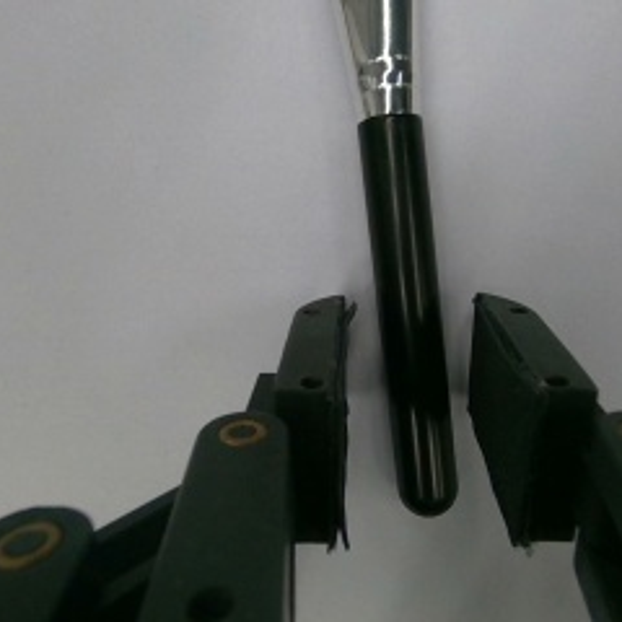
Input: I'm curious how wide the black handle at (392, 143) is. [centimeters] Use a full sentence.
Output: The real width of the black handle at (392, 143) is roughly 1.1 cm.
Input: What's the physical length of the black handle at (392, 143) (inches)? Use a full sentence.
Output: The longest visible dimension of the black handle at (392, 143) is 2.9 in.
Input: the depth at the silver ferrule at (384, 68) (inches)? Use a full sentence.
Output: Looking through the camera, the silver ferrule at (384, 68) is about 3.9 in away.
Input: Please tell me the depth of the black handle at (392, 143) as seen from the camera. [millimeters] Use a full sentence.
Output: The distance from the camera to the black handle at (392, 143) is 100 mm.
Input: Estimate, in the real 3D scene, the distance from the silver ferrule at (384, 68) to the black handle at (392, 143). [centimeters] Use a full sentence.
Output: In the real scene, the silver ferrule at (384, 68) and the black handle at (392, 143) are separated by 1.4 cm, point to point.
